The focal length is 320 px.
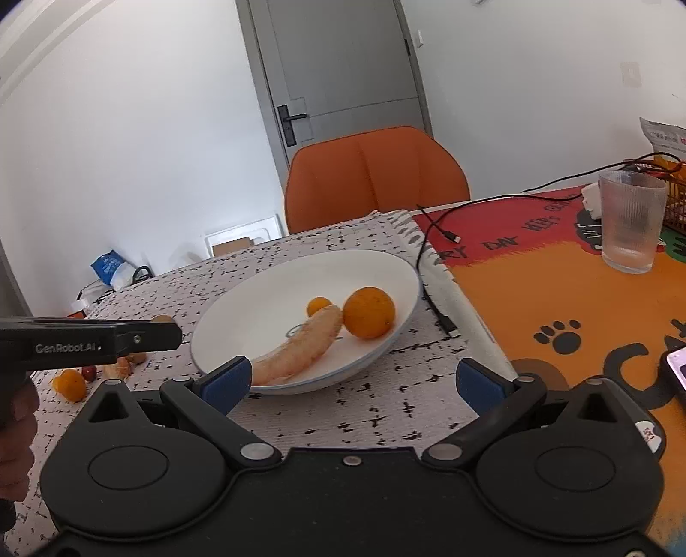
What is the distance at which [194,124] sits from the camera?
1.479 meters

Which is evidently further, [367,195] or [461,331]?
[367,195]

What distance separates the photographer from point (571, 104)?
0.555 m

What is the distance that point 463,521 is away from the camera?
3.8 centimetres

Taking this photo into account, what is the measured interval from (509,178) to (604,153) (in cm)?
50.4

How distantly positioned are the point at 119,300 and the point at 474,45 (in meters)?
1.319

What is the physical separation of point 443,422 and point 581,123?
2.562ft

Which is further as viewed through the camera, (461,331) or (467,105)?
(467,105)

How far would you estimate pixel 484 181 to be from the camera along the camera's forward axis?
47.72 inches

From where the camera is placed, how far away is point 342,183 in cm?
79.5

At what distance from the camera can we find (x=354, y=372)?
199mm

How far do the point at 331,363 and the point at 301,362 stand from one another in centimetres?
2.3

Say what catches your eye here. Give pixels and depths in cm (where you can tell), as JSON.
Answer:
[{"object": "glass", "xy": [630, 221]}, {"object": "plate", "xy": [257, 300], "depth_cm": 33.0}, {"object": "phone", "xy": [678, 373]}, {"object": "pomelo segment", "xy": [300, 347], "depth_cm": 22.0}]

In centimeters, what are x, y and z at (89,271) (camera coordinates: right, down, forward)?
(-191.0, -9.0, 174.1)

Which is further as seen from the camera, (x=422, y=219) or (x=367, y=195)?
(x=367, y=195)

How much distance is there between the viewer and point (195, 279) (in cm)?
49.5

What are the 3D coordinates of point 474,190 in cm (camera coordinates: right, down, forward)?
(54.9, -42.4, 133.1)

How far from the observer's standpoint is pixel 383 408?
19.6 cm
